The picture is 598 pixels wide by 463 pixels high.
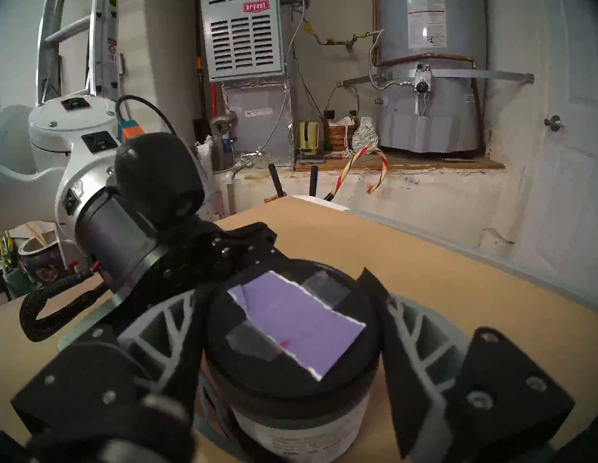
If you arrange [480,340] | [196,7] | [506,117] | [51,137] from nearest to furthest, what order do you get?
1. [480,340]
2. [51,137]
3. [506,117]
4. [196,7]

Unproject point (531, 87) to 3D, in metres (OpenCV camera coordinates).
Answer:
(1.097, -0.669, 0.941)

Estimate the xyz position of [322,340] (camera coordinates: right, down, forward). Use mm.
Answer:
(8, 37, 85)

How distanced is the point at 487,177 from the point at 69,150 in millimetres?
1604

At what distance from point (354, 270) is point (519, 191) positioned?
141.9 centimetres

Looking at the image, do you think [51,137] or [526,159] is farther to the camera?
[526,159]

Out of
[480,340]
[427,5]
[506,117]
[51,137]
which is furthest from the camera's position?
[506,117]

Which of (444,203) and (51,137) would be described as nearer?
(51,137)

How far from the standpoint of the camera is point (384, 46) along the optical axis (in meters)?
1.247

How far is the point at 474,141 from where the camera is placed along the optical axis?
4.308 feet

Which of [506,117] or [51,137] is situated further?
[506,117]

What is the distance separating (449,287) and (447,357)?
0.174 meters

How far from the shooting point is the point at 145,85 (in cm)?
108.5

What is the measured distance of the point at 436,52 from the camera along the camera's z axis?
1.074m

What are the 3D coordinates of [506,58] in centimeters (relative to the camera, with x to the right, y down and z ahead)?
(107.5, -88.2, 103.9)

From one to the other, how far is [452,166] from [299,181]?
80.4 cm

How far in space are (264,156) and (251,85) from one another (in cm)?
36.8

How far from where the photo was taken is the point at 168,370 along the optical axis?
0.066 m

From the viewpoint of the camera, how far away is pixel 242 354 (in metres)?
0.082

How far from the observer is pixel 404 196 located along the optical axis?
127.7cm

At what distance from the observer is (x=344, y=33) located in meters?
1.500

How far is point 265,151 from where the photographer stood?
1.391 m

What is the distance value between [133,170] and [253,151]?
1.369m
